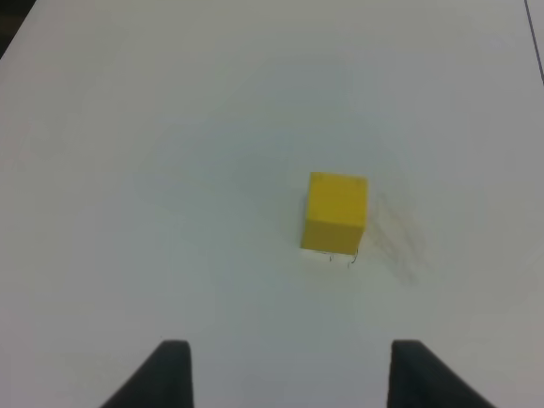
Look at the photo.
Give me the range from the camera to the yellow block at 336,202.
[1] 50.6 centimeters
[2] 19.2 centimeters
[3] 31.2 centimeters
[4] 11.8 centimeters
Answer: [3] 31.2 centimeters
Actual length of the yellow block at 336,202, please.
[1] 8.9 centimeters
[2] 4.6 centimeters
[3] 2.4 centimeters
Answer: [2] 4.6 centimeters
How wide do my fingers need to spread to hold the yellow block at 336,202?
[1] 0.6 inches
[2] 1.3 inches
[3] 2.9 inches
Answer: [2] 1.3 inches
